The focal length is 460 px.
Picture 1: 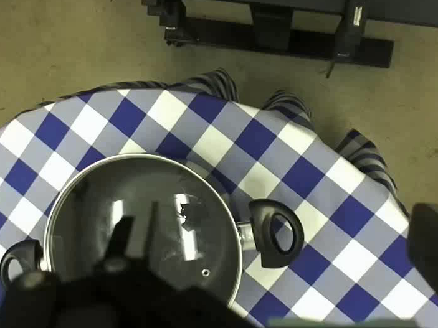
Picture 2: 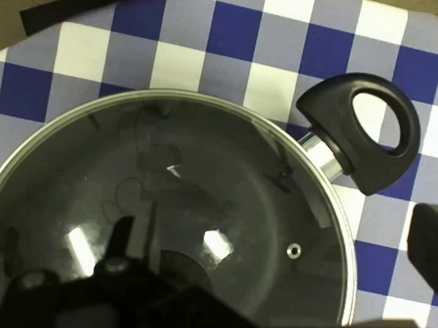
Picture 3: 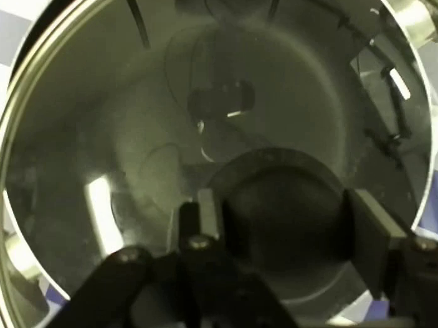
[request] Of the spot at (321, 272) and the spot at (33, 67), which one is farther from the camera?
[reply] The spot at (33, 67).
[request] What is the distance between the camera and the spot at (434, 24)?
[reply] Around 0.7 feet.
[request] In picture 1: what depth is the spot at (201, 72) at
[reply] 4.5 feet, roughly.
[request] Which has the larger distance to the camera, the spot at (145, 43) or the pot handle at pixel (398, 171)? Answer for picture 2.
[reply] Farther: the spot at (145, 43)
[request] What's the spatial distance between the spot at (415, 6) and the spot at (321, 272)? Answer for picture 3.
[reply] Around 0.4 feet.
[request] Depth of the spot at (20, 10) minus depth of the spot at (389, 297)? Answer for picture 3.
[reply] I'd say 0.8 feet.
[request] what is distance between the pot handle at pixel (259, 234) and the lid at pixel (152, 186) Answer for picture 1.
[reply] It's about 0.6 feet.
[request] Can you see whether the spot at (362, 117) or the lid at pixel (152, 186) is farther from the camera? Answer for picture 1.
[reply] It would be the spot at (362, 117).
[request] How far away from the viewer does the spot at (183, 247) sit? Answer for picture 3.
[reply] Roughly 0.4 feet.
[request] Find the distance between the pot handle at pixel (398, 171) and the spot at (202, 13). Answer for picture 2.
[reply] I'd say 0.7 feet.
